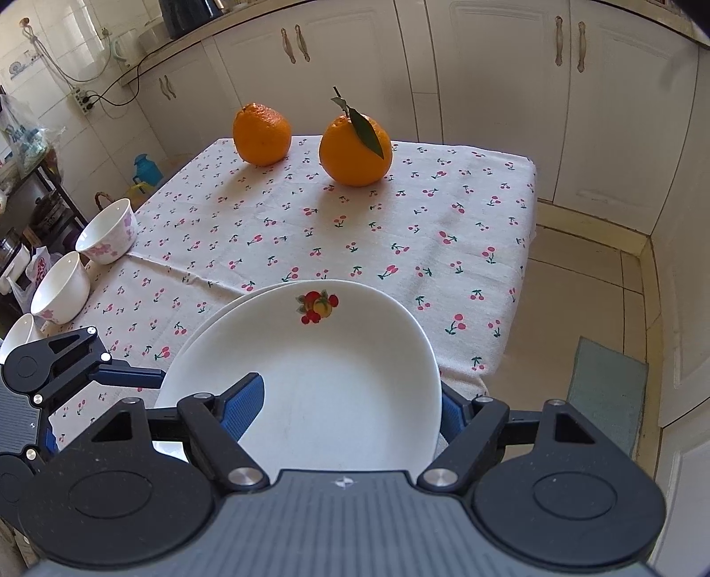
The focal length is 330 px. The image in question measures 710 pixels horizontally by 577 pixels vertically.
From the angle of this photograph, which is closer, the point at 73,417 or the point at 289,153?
the point at 73,417

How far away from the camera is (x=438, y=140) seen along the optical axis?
0.945 meters

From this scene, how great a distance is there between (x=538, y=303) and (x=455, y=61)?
0.719 meters

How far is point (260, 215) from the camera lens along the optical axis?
14.44 inches

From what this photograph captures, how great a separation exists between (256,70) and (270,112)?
0.898m

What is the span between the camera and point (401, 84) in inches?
32.99

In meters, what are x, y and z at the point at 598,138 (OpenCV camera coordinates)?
(0.704, -0.462, 0.626)

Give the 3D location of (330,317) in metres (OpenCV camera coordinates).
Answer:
(-0.008, 0.007, 0.188)

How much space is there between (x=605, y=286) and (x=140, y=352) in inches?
44.20

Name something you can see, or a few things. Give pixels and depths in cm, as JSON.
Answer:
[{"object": "top plate", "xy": [320, 382], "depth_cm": 17.5}, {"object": "cherry-print tablecloth", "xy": [355, 222], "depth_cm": 32.3}, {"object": "mat", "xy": [608, 386], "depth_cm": 62.0}]

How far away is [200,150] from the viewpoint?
1565mm

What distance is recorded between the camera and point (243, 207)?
15.29 inches

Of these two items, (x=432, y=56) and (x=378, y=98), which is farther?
(x=378, y=98)

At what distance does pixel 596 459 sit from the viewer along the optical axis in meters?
0.052

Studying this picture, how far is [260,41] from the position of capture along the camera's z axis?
34.42 inches

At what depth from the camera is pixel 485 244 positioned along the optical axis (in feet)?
0.888

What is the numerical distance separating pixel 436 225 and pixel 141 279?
1.131 feet

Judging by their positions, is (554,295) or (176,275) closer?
(176,275)
